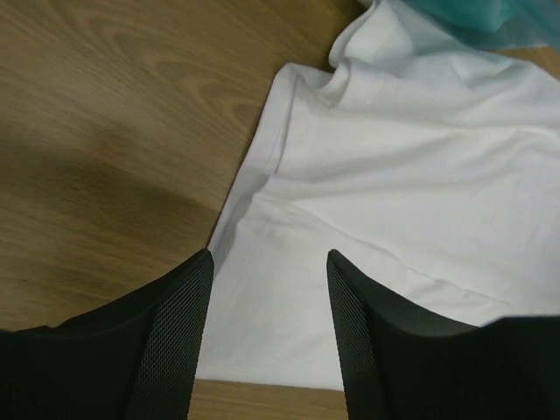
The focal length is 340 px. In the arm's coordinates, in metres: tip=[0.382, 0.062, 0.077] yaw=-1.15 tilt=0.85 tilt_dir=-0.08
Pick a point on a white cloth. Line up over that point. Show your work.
White cloth: at (411, 161)
Where the gripper would land: (221, 231)
Offset right in the picture: about 0.151 m
Offset up in the picture: about 0.042 m
Picture right, in the arm's axes = (cos(yaw), sin(yaw)) = (cos(-1.15), sin(-1.15)) = (0.408, -0.913)
Picture up, in the arm's axes = (-sin(yaw), cos(yaw)) = (0.913, 0.408)
Move = offset right * picture right + offset up * picture up = 0.151 * (0.408, -0.913) + 0.042 * (0.913, 0.408) = (0.100, -0.121) m
New position = tip + move = (0.382, 0.062) + (0.100, -0.121) = (0.482, -0.059) m
Length of the move = sqrt(0.100^2 + (-0.121)^2) = 0.157 m
Already lined up (within 0.02 m)? 0.157 >= 0.02, so no
